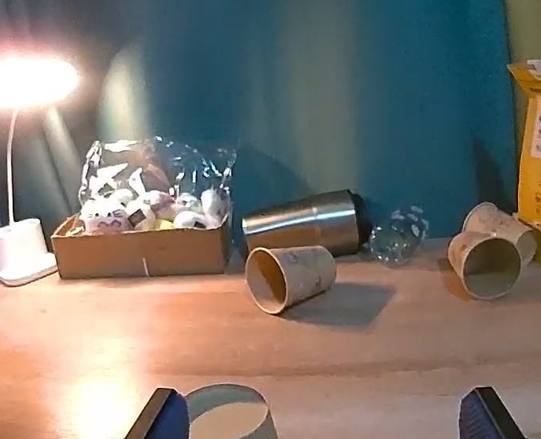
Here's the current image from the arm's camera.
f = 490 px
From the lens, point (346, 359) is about 42 cm away.
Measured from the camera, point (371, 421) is 33 cm away.
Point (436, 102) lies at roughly 66 cm from the camera.
